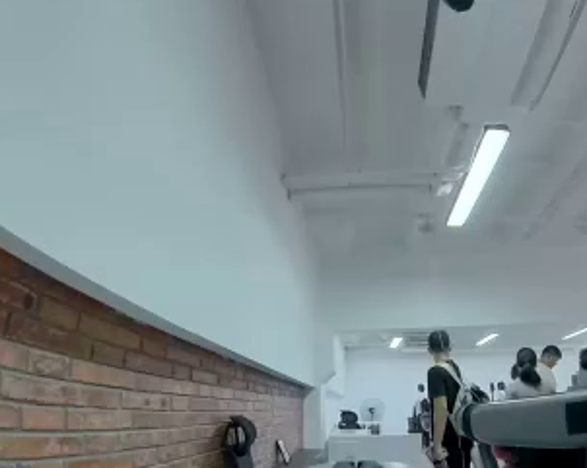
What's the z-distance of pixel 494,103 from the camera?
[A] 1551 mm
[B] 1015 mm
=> A
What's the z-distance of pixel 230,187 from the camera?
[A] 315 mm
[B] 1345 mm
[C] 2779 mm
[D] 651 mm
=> B
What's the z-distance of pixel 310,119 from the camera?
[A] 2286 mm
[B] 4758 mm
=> A
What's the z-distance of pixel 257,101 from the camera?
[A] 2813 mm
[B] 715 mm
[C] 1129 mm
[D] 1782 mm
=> D
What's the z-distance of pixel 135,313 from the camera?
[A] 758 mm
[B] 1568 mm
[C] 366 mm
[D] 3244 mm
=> A
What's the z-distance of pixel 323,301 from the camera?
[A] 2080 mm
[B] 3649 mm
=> B
